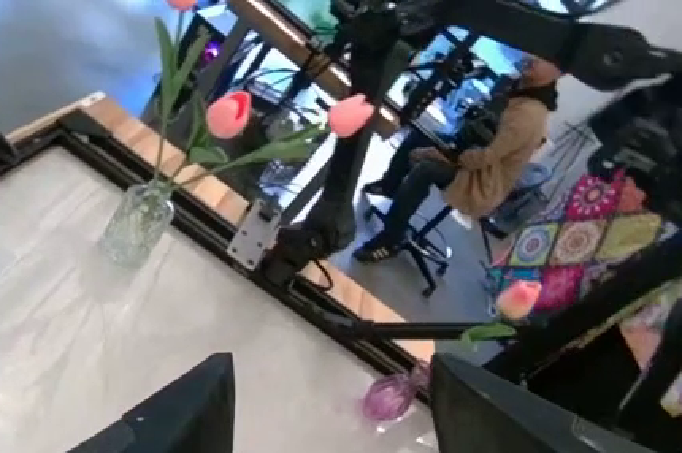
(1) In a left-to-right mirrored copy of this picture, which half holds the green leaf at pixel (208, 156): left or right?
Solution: right
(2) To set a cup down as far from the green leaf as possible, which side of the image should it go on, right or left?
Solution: right
